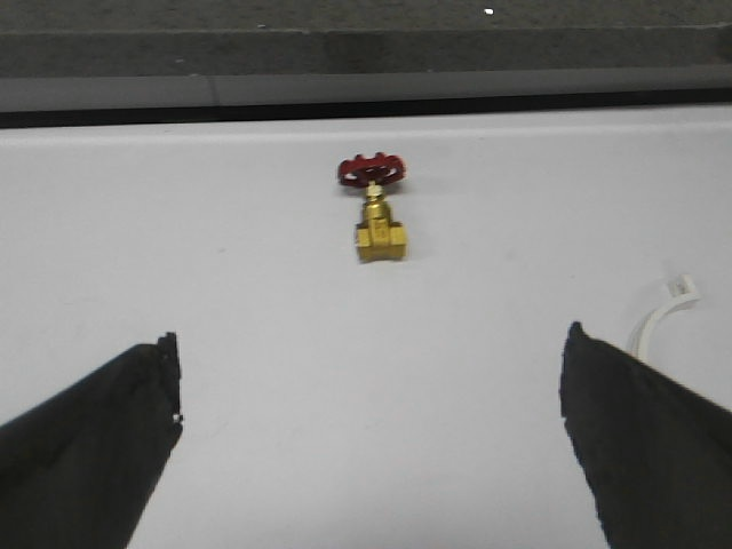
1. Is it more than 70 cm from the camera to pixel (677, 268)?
no
